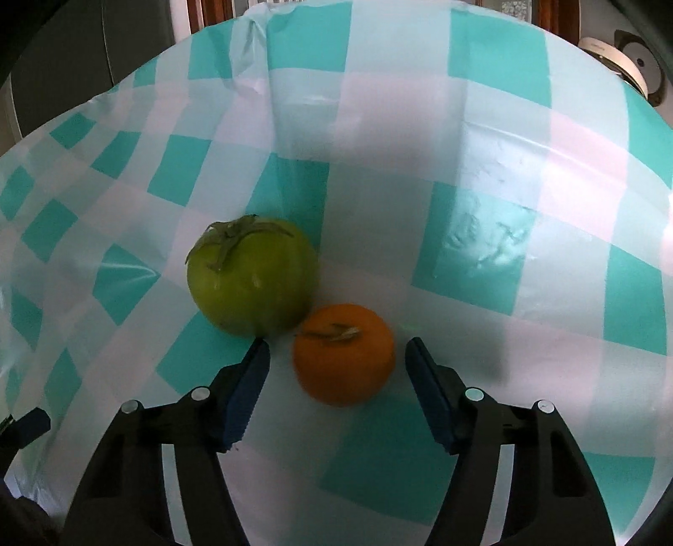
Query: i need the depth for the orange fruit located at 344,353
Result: Approx. 9.3 cm
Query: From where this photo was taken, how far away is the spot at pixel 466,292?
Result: Approx. 11.6 cm
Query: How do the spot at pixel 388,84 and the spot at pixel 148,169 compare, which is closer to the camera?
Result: The spot at pixel 388,84
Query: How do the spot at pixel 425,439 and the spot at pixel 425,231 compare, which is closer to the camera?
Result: The spot at pixel 425,439
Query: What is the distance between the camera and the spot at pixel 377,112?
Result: Approx. 10.8 cm
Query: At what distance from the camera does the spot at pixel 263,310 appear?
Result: Approx. 10.1 cm
